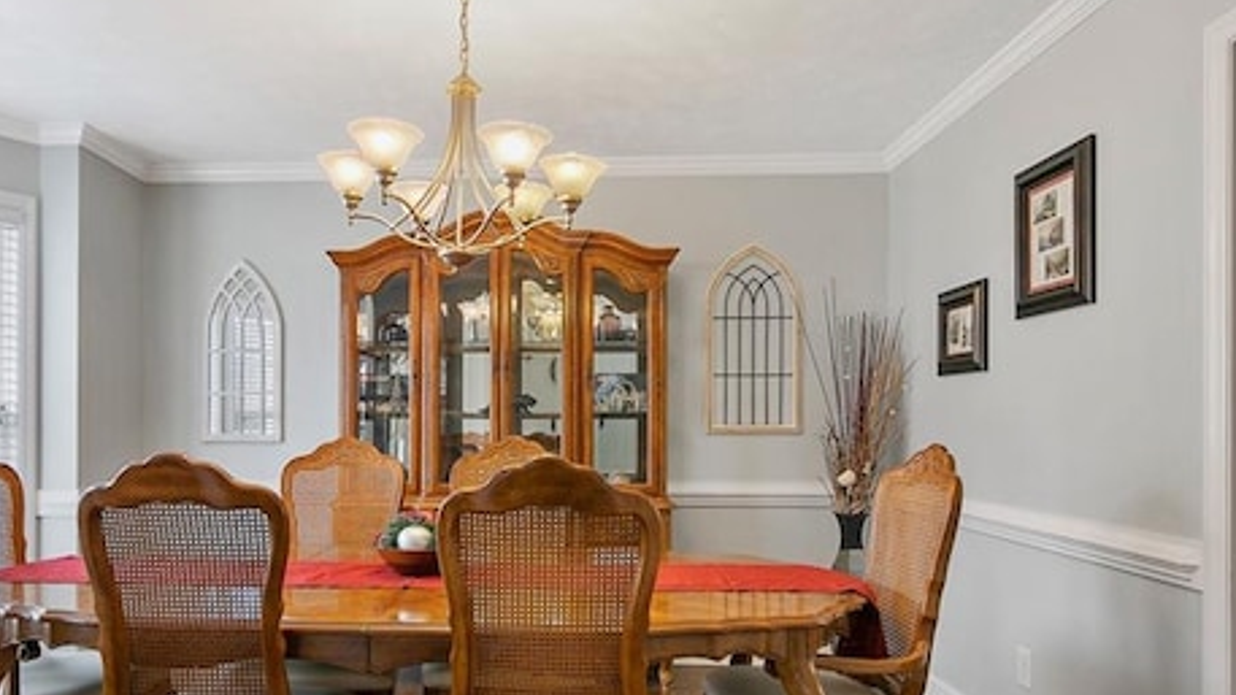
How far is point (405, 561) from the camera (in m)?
2.364
